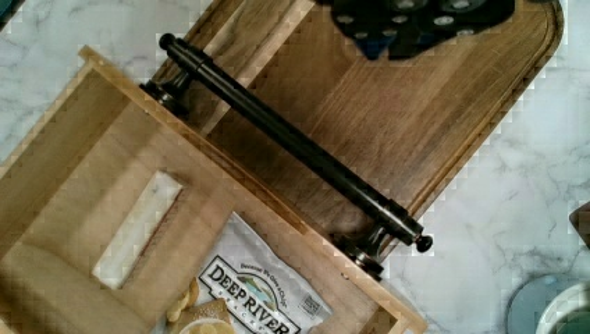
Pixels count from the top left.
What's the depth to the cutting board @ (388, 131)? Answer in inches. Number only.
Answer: 17.2
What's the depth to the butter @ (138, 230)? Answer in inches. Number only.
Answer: 16.2
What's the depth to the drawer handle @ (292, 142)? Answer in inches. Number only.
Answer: 14.7
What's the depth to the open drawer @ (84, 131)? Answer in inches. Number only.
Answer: 16.9
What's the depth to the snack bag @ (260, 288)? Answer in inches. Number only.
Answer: 15.5
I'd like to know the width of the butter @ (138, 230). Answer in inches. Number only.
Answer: 1.2
